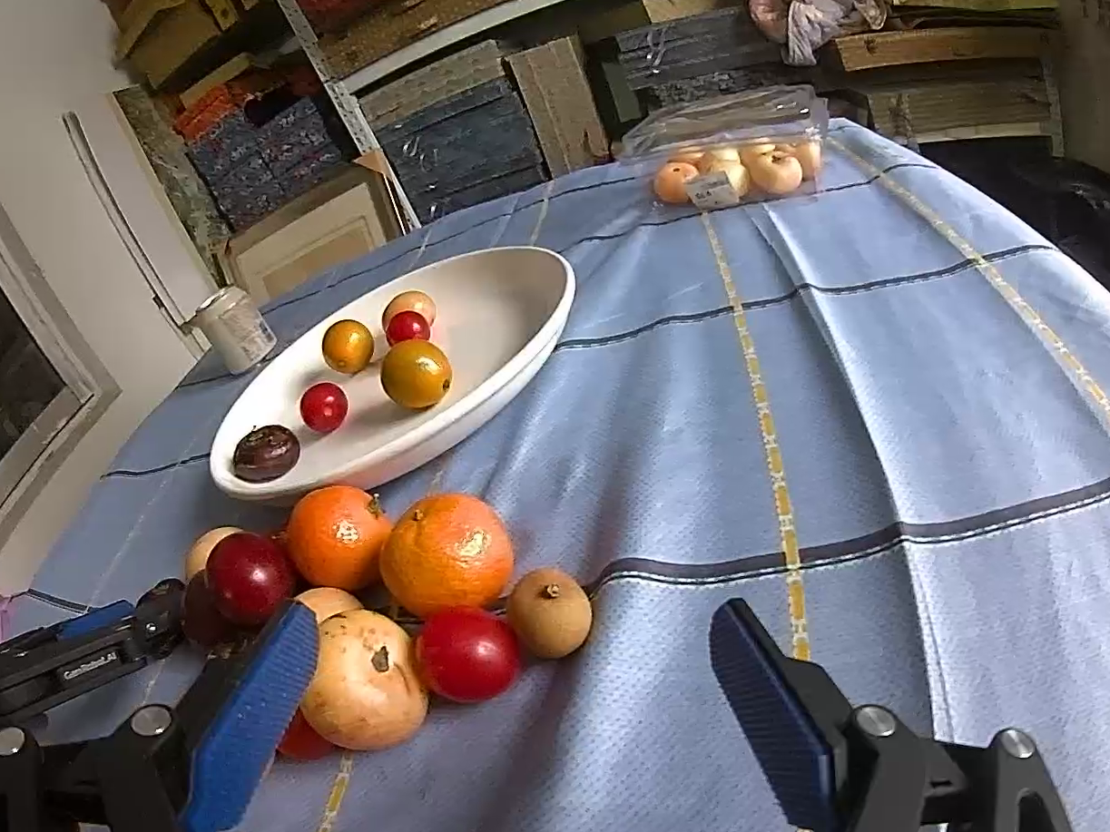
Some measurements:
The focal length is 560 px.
Is the small brown round fruit near (548, 609) more than 5.9 centimeters in width? Write 1 for yes and 0 for no.
0

how wide would u say the red tomato near (467, 654) is
3.2 centimeters.

For the log: distance between the small brown round fruit near (548, 609) and the plate near (503, 302)?
26.1 centimeters.

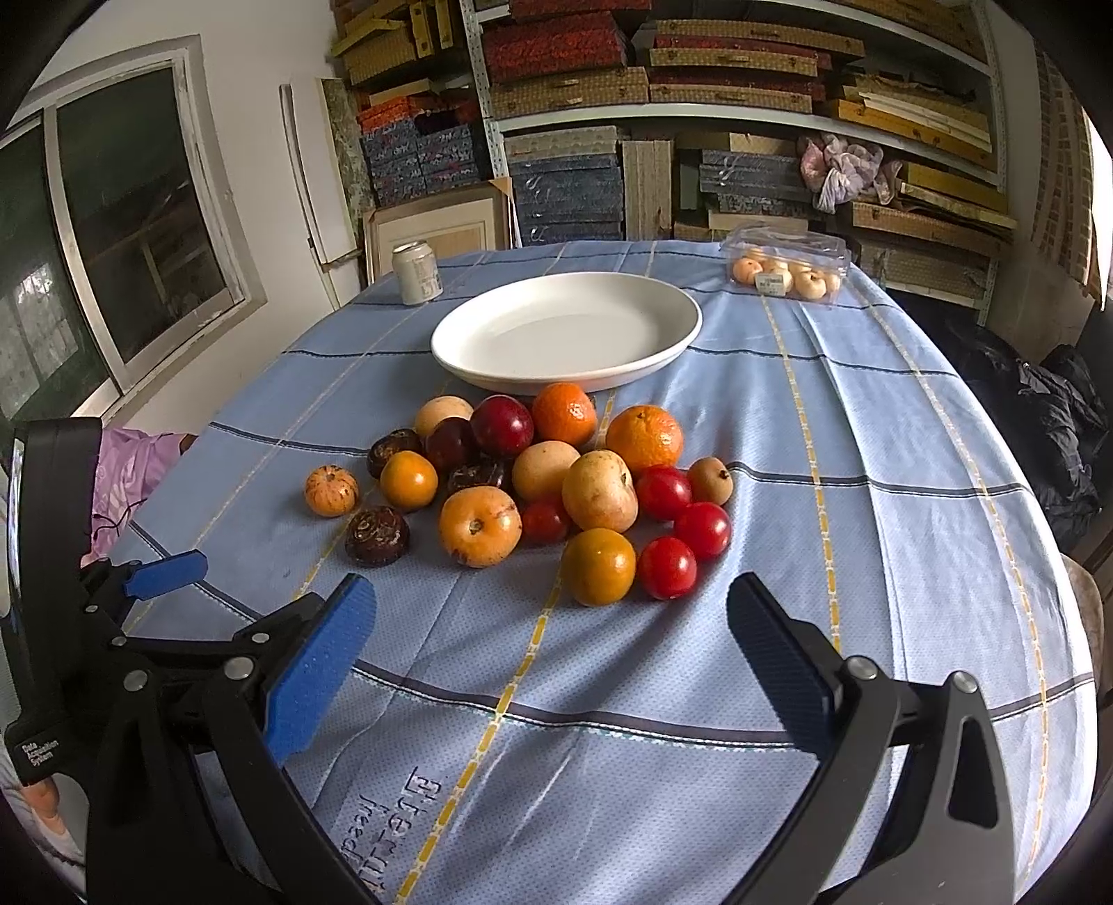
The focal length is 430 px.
For the log: distance between the red tomato near (666, 564) and the white plate near (597, 331)?
28.4 centimeters.

